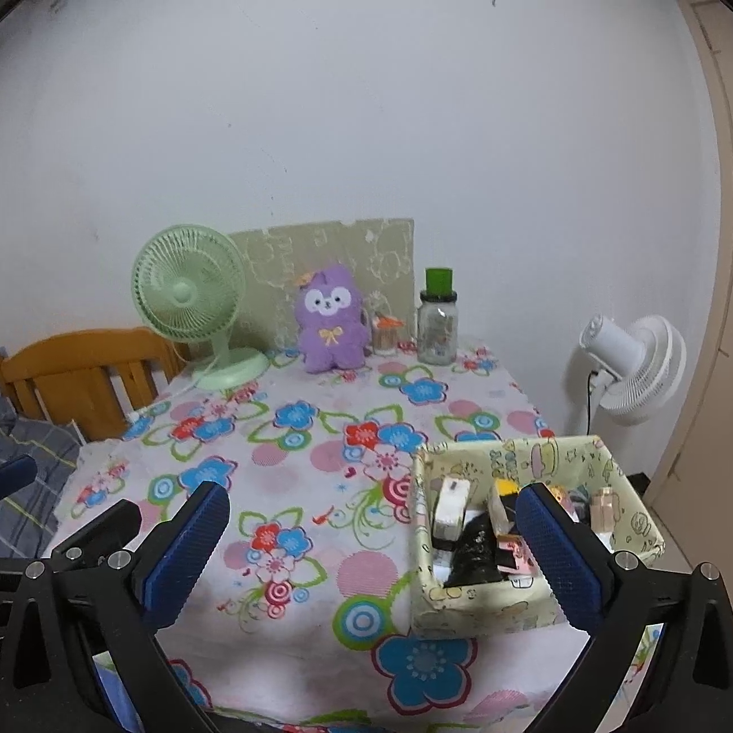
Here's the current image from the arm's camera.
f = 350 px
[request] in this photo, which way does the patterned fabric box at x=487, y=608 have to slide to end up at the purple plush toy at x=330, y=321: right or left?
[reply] left
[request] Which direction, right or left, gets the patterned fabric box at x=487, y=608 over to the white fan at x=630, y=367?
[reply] right
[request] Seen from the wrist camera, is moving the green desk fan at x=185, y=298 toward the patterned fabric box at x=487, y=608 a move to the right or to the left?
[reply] right
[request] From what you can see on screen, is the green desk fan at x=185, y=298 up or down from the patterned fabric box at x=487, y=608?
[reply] up
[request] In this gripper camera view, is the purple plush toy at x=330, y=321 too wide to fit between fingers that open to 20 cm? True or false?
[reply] false
